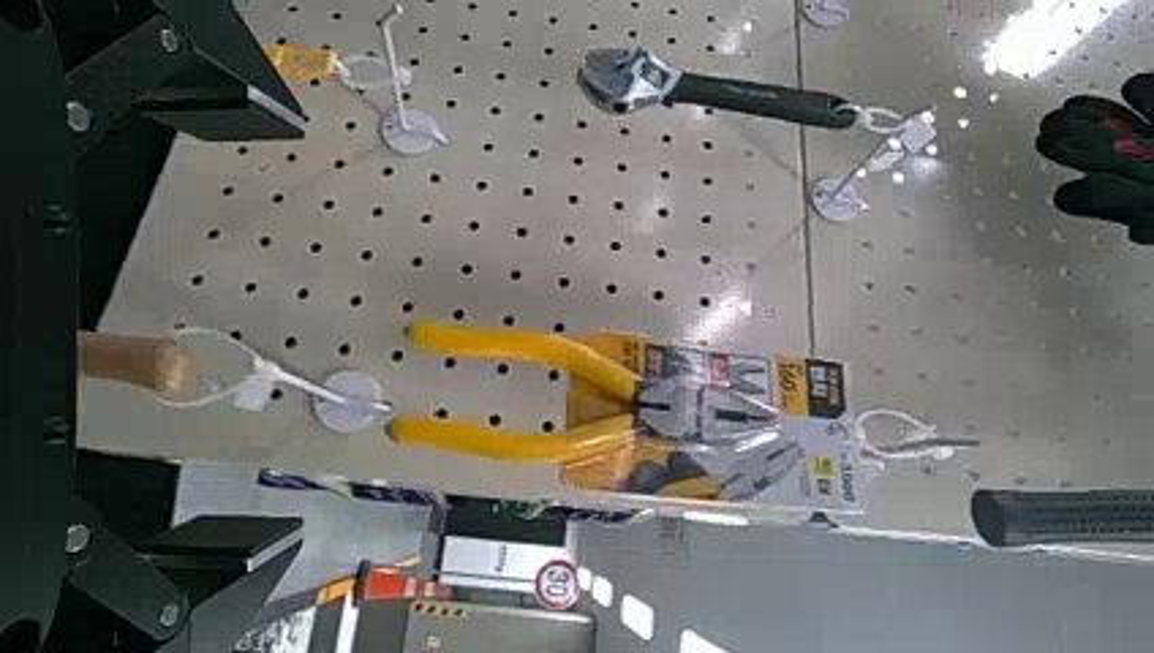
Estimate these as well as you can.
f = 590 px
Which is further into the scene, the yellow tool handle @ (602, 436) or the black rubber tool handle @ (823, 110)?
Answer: The black rubber tool handle.
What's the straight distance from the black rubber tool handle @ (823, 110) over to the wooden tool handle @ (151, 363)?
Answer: 32.5 cm.
